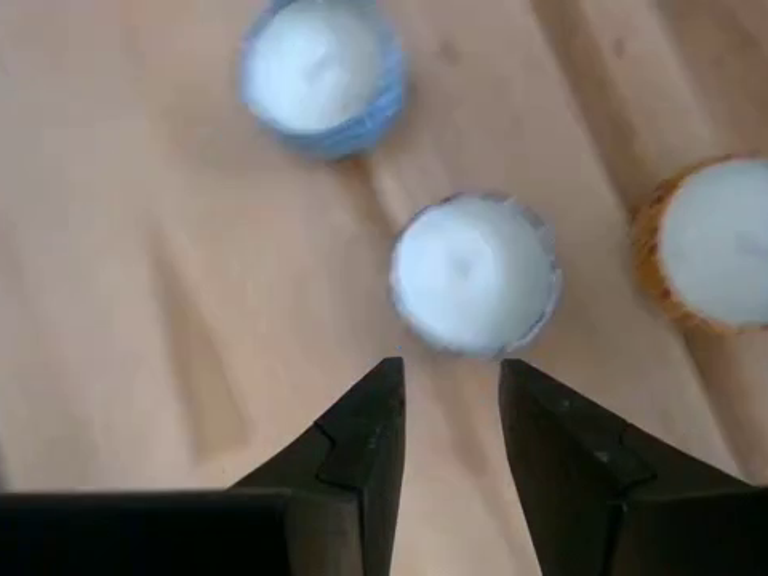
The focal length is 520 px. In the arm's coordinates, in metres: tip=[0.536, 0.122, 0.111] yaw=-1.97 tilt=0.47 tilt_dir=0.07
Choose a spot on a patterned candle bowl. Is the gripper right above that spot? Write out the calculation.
Patterned candle bowl: pixel (474, 276)
Going straight down, the gripper lands at: (497, 349)
Error right in the image ≈ -0.006 m
Error up in the image ≈ 0.027 m
Image right, in the arm's axes = (cos(yaw), sin(yaw)) = (cos(-1.97), sin(-1.97)) = (-0.389, -0.921)
Image up, in the arm's axes = (-sin(yaw), cos(yaw)) = (0.921, -0.389)
Move = error right × image right + error up × image up = -0.006 × (-0.389, -0.921) + 0.027 × (0.921, -0.389) = (0.027, -0.005) m
Goal = tip + move = (0.536, 0.122) + (0.027, -0.005) = (0.563, 0.117) m
Length of the move = √(0.027² + (-0.005)²) = 0.027 m
Lined up (within 0.02 m)? 0.027 ≥ 0.02, so no
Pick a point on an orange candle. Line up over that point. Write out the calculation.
Orange candle: pixel (735, 240)
Going straight down, the gripper lands at: (497, 349)
Error right in the image ≈ 0.080 m
Error up in the image ≈ 0.038 m
Image right, in the arm's axes = (cos(yaw), sin(yaw)) = (cos(-1.97), sin(-1.97)) = (-0.389, -0.921)
Image up, in the arm's axes = (-sin(yaw), cos(yaw)) = (0.921, -0.389)
Move = error right × image right + error up × image up = 0.080 × (-0.389, -0.921) + 0.038 × (0.921, -0.389) = (0.004, -0.088) m
Goal = tip + move = (0.536, 0.122) + (0.004, -0.088) = (0.540, 0.034) m
Length of the move = √(0.004² + (-0.088)²) = 0.088 m
Lined up already (within 0.02 m)? 0.088 ≥ 0.02, so no
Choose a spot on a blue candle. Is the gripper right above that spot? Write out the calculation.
Blue candle: pixel (322, 72)
Going straight down, the gripper lands at: (497, 349)
Error right in the image ≈ -0.062 m
Error up in the image ≈ 0.104 m
Image right, in the arm's axes = (cos(yaw), sin(yaw)) = (cos(-1.97), sin(-1.97)) = (-0.389, -0.921)
Image up, in the arm's axes = (-sin(yaw), cos(yaw)) = (0.921, -0.389)
Move = error right × image right + error up × image up = -0.062 × (-0.389, -0.921) + 0.104 × (0.921, -0.389) = (0.120, 0.017) m
Goal = tip + move = (0.536, 0.122) + (0.120, 0.017) = (0.656, 0.139) m
Length of the move = √(0.120² + 0.017²) = 0.121 m
Lined up (within 0.02 m)? 0.121 ≥ 0.02, so no
